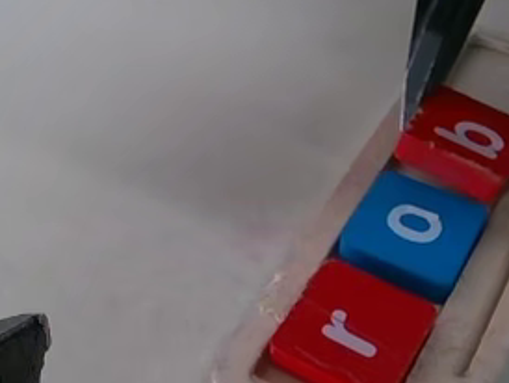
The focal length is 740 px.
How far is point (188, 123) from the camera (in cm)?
23.9
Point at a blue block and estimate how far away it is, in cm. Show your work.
Position in the image: (413, 231)
Edge pixels: (359, 205), (467, 259)
Apparent span = sqrt((467 - 359)**2 + (259 - 205)**2) = 121 px
True span ~ 3.2 cm
Distance from the camera = focal length * true span / apparent span = 740 * 3.2 / 121 = 19.6 cm
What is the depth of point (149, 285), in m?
0.200
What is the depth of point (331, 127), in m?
0.236
